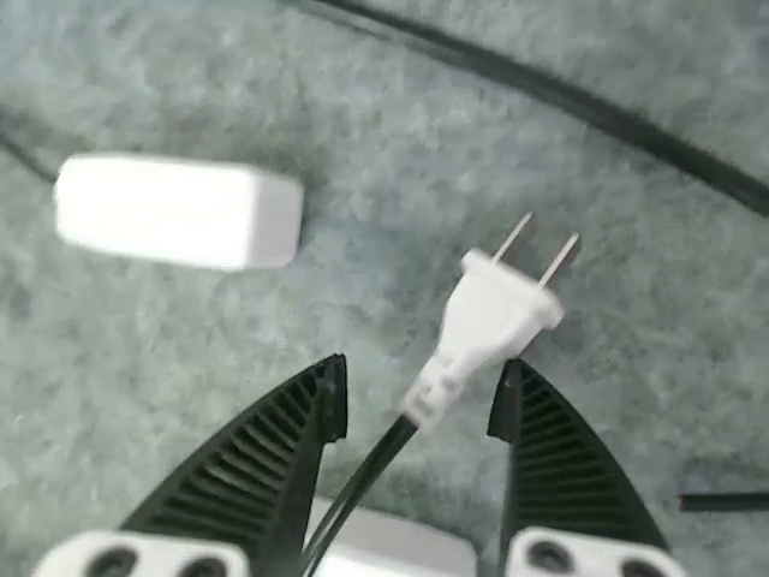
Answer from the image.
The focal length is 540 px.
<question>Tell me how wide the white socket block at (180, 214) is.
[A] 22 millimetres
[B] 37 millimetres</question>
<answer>[A] 22 millimetres</answer>
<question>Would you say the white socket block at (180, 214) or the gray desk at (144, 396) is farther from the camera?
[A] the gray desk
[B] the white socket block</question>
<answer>[A] the gray desk</answer>
